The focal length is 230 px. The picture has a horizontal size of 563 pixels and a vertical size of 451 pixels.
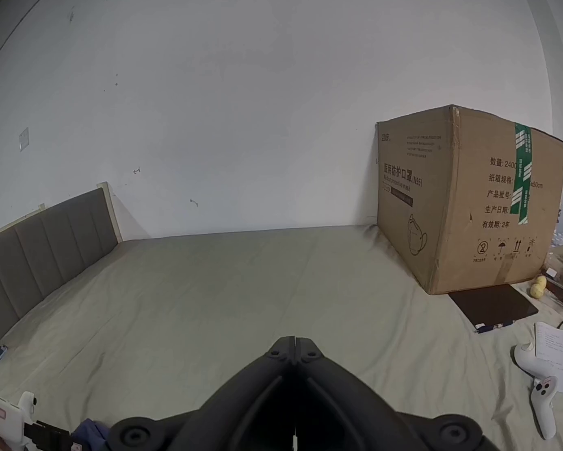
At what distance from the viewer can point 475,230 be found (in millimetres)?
456

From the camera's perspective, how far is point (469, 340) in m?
0.350

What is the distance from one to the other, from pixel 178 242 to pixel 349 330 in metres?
0.944

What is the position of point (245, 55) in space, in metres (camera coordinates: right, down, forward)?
(-0.174, -0.799, 0.898)

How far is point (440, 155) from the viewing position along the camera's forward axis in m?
0.467

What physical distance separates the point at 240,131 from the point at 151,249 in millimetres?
717

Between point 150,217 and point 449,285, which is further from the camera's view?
point 150,217

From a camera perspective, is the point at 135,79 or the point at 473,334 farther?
the point at 135,79

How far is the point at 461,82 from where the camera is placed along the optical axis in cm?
80.3

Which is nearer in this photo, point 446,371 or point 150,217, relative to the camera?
point 446,371

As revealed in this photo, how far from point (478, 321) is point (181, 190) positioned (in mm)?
1318

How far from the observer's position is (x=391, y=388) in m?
0.303

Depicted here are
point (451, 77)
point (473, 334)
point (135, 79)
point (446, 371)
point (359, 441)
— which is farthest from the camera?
point (135, 79)

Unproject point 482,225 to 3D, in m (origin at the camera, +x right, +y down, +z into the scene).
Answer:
(0.518, -0.012, 0.447)

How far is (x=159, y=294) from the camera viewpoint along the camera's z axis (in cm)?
65.7

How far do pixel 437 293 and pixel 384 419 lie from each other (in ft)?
2.119

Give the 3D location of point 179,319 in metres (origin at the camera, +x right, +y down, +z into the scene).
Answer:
(-0.270, 0.242, 0.536)

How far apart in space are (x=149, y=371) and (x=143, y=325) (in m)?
0.173

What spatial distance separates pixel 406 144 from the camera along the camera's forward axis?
2.202 feet

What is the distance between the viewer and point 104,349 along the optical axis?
1.370ft

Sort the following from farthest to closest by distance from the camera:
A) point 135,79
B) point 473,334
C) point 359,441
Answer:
point 135,79
point 473,334
point 359,441

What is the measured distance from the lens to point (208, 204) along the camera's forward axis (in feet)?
3.789

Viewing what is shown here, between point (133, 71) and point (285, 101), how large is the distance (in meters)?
0.878
